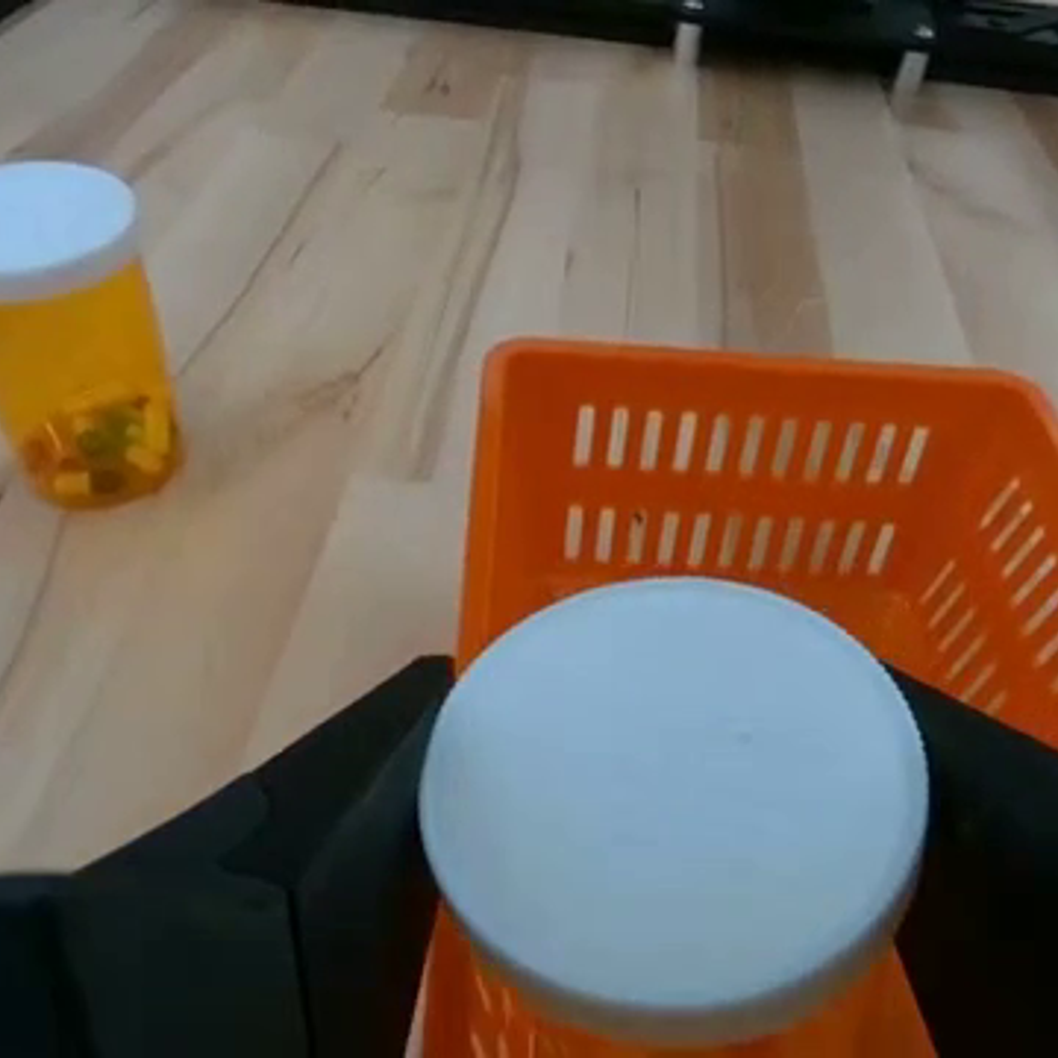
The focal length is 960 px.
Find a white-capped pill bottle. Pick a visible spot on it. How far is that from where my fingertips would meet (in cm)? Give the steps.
Where the fingertips would meet: at (659, 703), depth ≈ 11.0 cm
White-capped pill bottle: at (674, 806), depth ≈ 8.0 cm
Ahead = object depth - fingertip depth = 8.0 - 11.0 = -3.0 cm
Right of the fingertips ≈ -0.1 cm
Down from the fingertips ≈ 0.4 cm
Distance = √(ahead² + right² + down²) = √((-3.0)² + (-0.1)² + 0.4²) = 3.0 cm
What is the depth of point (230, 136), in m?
0.36
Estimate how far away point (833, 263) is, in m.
0.33
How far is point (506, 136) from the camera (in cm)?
38.0
